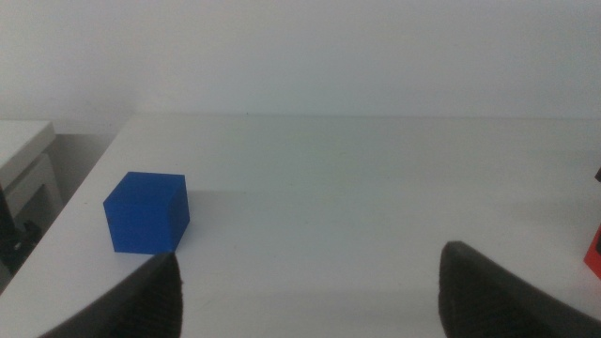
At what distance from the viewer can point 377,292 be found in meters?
0.330

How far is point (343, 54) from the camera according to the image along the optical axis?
1.942 feet

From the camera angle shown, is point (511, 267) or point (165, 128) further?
point (165, 128)

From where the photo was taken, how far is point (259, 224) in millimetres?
404

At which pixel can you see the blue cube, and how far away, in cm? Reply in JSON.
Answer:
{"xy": [148, 213], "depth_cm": 34.3}

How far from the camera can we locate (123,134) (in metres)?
0.575

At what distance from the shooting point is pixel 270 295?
325 mm

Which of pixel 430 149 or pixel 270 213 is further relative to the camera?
pixel 430 149

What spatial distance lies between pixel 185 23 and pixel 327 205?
0.326m

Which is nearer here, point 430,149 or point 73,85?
point 430,149

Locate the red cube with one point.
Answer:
(594, 253)

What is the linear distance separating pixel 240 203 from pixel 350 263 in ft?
0.450

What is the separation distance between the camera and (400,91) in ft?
2.026

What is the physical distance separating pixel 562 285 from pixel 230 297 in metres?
0.261

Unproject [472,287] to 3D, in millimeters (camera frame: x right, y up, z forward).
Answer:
(39, -27, 99)

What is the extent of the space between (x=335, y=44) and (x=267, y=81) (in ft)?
0.359

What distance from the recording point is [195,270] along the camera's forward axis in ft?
1.146

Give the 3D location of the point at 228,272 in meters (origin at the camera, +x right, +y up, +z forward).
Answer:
(-0.062, -0.083, 0.347)

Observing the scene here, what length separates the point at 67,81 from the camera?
60.9 cm
